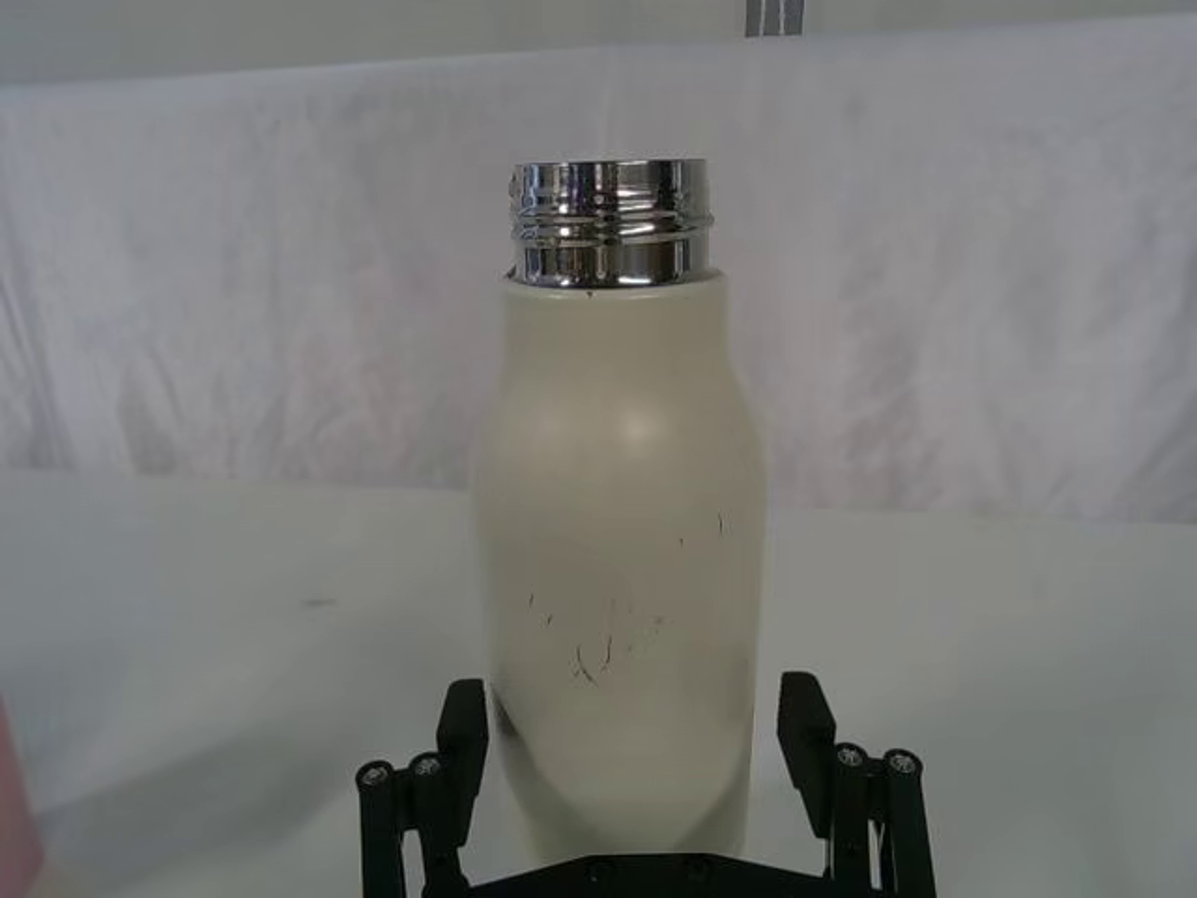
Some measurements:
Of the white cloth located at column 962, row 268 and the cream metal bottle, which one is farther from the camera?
The white cloth.
